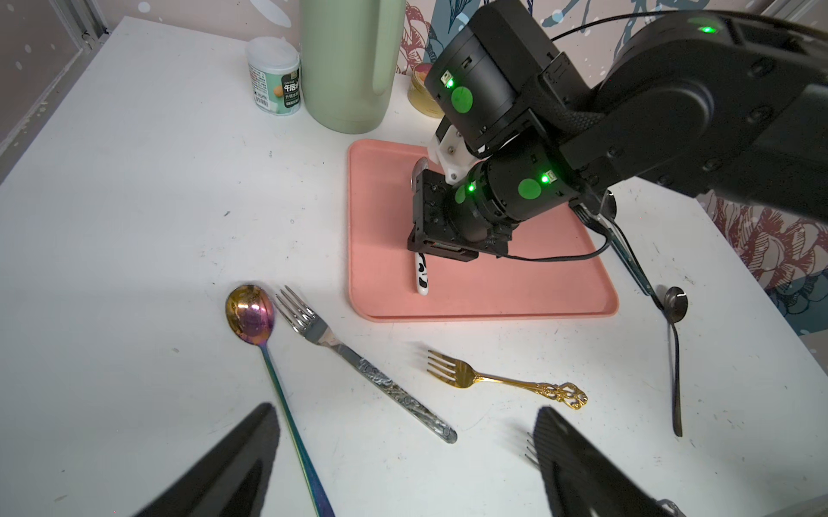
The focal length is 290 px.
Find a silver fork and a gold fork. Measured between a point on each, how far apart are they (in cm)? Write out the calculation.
Silver fork: at (306, 322), depth: about 29.8 cm
Gold fork: at (458, 375), depth: about 31.0 cm
Difference across the image: about 16.8 cm
Depth difference = 31.0 - 29.8 = 1.2 cm
Total distance = sqrt(difference across the image^2 + depth difference^2) = sqrt(16.8^2 + 1.2^2) = 16.8 cm
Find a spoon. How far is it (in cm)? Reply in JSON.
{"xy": [248, 307], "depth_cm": 27.0}
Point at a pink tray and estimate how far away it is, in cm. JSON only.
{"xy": [490, 288], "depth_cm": 37.8}
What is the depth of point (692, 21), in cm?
13.1
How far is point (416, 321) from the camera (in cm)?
32.9
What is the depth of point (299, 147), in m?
0.413
